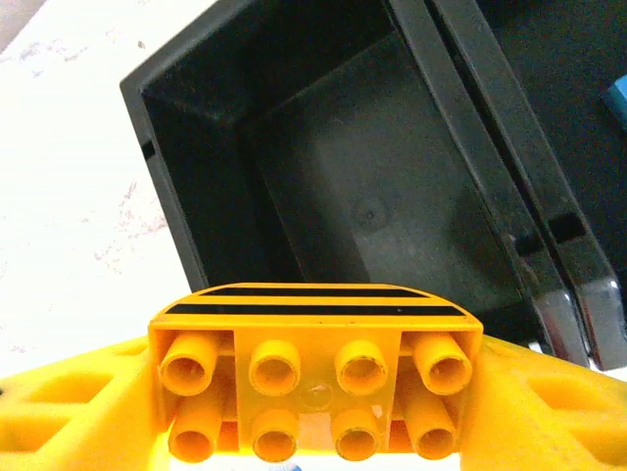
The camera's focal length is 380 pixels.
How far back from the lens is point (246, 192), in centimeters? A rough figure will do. The camera is 20 centimeters from point (246, 192).
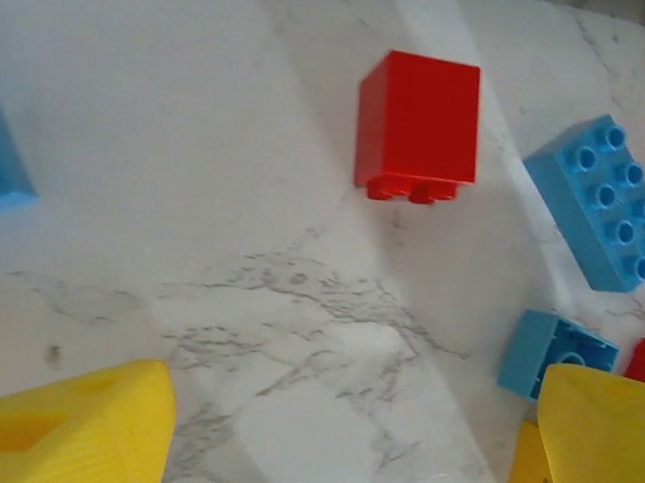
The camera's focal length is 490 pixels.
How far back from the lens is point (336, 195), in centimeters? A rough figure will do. The camera is 18 centimeters from point (336, 195).
